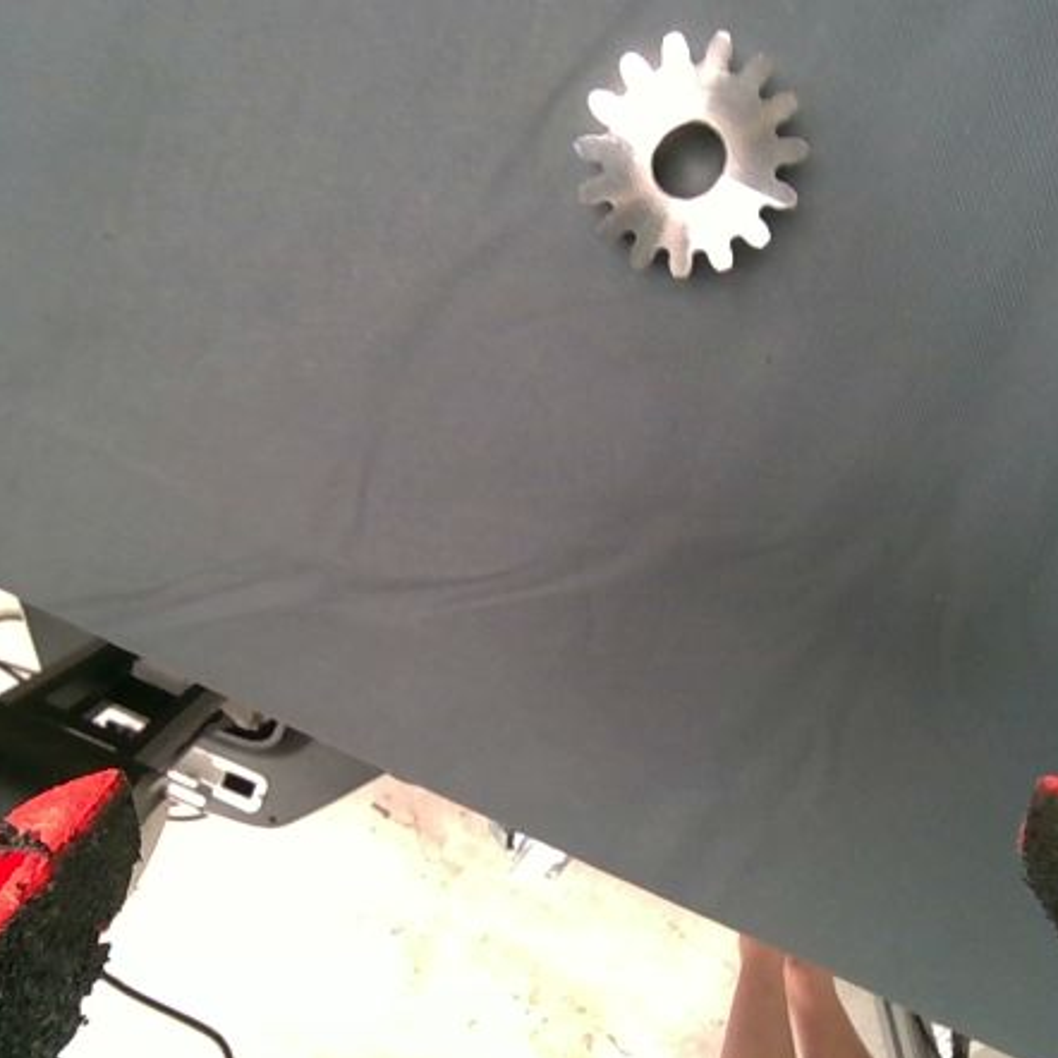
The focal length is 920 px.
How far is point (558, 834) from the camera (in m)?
0.326
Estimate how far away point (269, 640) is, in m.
0.309
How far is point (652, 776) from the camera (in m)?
0.308
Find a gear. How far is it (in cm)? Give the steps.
Position in the image: (673, 96)
Endpoints: (625, 56), (751, 246)
Size in the image = √((751 − 625)² + (246 − 56)²) = 228 px
Real size ≈ 4.8 cm
Depth = focal length × real size ÷ size in the image = 920 × 4.8 ÷ 228 = 19.4 cm
